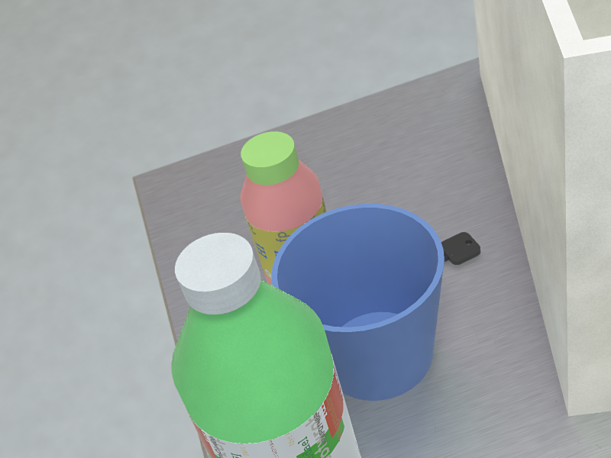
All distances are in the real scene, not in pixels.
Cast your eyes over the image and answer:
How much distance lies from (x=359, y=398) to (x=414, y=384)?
3.1 cm

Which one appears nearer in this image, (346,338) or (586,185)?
(586,185)

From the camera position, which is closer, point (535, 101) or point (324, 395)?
point (324, 395)

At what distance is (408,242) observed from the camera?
0.514 metres

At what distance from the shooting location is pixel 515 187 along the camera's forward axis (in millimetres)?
576

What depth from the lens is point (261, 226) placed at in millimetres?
539

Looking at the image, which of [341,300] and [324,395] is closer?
[324,395]

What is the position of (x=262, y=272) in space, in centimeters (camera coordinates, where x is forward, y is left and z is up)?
(60.2, 2.7, -2.7)

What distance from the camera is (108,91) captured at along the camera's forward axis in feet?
7.594

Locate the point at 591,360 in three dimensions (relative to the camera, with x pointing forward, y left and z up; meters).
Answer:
(0.455, -0.136, -0.063)

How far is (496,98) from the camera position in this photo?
610 millimetres

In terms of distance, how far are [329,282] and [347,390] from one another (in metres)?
0.061

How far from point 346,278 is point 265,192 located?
0.067 m

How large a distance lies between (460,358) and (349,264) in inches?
3.13

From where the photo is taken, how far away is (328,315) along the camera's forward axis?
542mm

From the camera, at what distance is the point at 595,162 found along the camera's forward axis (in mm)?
369

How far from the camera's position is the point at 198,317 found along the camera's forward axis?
1.204 feet
